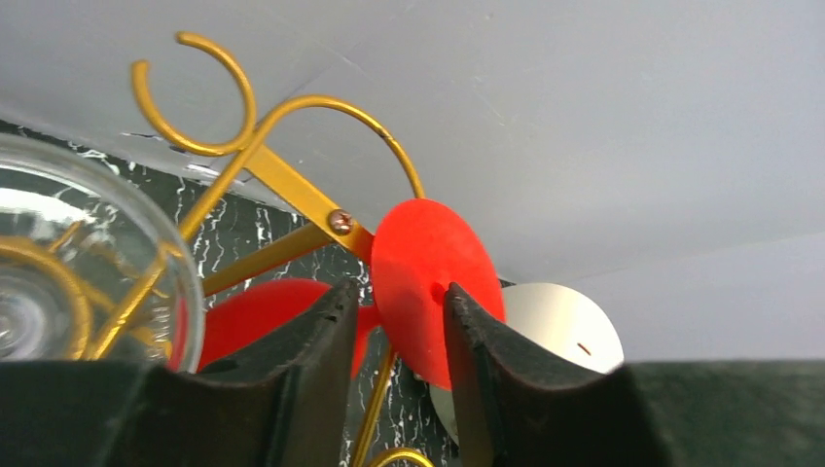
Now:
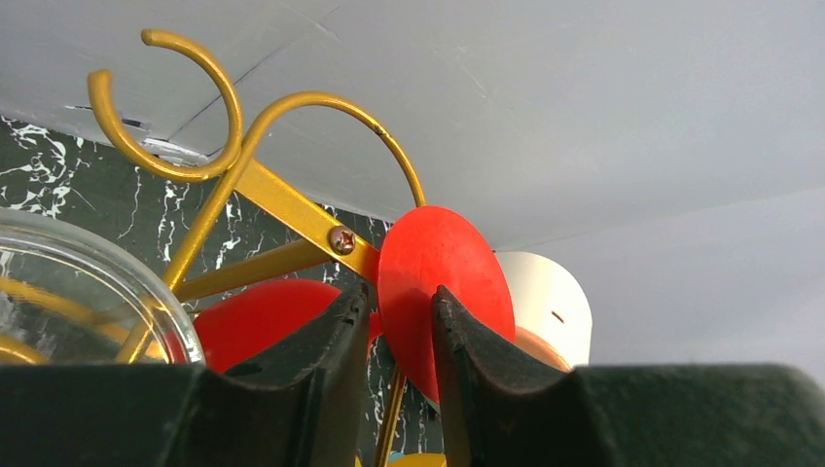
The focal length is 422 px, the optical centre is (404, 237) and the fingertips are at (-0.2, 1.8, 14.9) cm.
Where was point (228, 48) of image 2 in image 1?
[264, 78]
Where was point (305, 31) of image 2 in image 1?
[332, 64]
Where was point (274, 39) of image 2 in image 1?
[304, 71]
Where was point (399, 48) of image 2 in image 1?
[418, 78]
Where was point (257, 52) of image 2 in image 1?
[289, 83]
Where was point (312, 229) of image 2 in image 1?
[313, 209]
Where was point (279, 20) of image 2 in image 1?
[309, 54]
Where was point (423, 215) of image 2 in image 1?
[421, 207]
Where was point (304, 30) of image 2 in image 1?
[331, 63]
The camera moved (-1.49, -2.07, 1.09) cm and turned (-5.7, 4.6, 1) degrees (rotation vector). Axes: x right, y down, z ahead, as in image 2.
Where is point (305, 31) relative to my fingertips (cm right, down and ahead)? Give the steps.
In image 1: (332, 64)
Lens distortion: small
With the camera's turn undone = (332, 64) rotated by (5.7, -4.6, -1) degrees = (289, 11)
Shift in y = 11 - 31 = -20 px
Pixels from centre = 11 - 237 = -226 px
Depth = (focal length * move down - pixels from centre * move ahead) / shift = (422 * (-2.07) - (-226) * 1.09) / (-20) = (-873.54 - (-246.34)) / (-20) = -627.2 / (-20) = 31.4 cm
Right of the camera: about -7.4 cm
Down from the camera: about -15.5 cm
Offset = (right, down, depth) - fingertips = (-7.4, -15.5, 31.4) - (-0.2, 1.8, 14.9) = (-7.2, -17.3, 16.5) cm
Is that point where the fingertips would close? no
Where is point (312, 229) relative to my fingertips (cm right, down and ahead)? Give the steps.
In image 1: (313, 209)
Lens distortion: small
With the camera's turn undone = (313, 209) rotated by (5.7, -4.6, -1) degrees = (275, 167)
Shift in y = 167 - 229 = -62 px
Pixels from centre = 167 - 237 = -70 px
Depth = (focal length * move down - pixels from centre * move ahead) / shift = (422 * (-2.07) - (-70) * 1.09) / (-62) = (-873.54 - (-76.3)) / (-62) = -797.24 / (-62) = 12.9 cm
Right of the camera = (x - centre x) * depth / focal length = (312 - 404) * 12.9 / 422 = -2.8 cm
Down from the camera = (y - centre y) * depth / focal length = (229 - 237) * 12.9 / 422 = -0.2 cm
Offset = (right, down, depth) - fingertips = (-2.8, -0.2, 12.9) - (-0.2, 1.8, 14.9) = (-2.6, -2.0, -2.0) cm
Is that point where the fingertips would close? no
